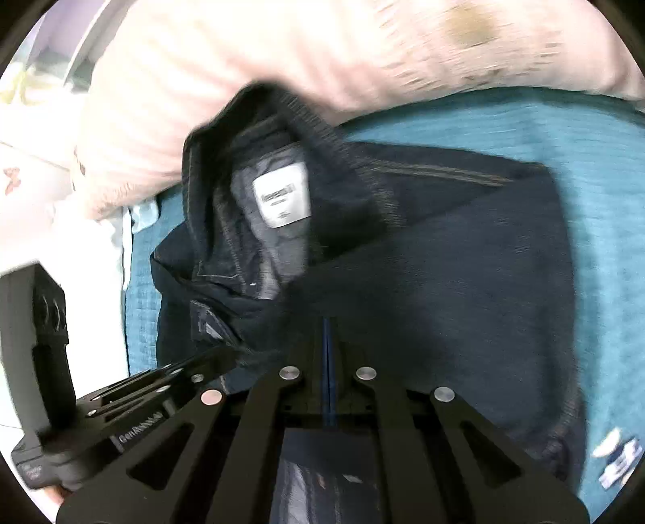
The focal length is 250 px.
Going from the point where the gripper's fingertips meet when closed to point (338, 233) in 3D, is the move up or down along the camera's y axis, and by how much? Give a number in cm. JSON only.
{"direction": "up", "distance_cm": 5.6}

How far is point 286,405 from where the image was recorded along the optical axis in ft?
0.223

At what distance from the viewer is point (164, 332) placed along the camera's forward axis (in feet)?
0.793

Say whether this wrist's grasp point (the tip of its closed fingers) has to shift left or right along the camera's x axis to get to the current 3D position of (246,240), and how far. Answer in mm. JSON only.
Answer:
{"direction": "left", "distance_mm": 63}

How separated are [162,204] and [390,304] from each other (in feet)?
1.056

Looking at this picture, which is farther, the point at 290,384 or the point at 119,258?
the point at 119,258

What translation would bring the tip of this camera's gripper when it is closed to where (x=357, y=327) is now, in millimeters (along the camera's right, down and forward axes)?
(23, 7, 31)

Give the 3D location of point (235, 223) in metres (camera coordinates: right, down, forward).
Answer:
(-0.072, -0.032, 0.197)

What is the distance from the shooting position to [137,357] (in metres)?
0.290

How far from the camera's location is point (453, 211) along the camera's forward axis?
0.484ft

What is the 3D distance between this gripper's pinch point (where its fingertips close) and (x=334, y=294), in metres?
0.042

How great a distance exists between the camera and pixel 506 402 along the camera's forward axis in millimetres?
112

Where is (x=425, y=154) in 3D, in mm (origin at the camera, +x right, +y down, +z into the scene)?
(80, -83, 166)

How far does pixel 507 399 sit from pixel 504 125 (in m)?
0.210

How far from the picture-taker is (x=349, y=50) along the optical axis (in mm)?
100

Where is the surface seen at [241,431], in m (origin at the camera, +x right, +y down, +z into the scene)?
(-0.021, 0.044, 0.051)

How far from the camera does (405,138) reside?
0.173 metres

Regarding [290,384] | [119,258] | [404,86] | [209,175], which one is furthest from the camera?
[119,258]

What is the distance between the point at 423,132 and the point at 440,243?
0.094m

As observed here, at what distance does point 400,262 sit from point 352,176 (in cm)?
6.5

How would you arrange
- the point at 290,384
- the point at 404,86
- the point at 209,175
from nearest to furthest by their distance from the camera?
the point at 290,384 < the point at 404,86 < the point at 209,175

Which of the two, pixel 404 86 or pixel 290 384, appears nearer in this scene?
pixel 290 384

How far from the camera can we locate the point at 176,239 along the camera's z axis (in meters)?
0.251

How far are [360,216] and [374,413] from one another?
12.8cm

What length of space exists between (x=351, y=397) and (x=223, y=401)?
0.134 feet

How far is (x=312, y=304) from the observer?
0.173 meters

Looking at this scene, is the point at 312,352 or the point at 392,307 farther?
the point at 392,307
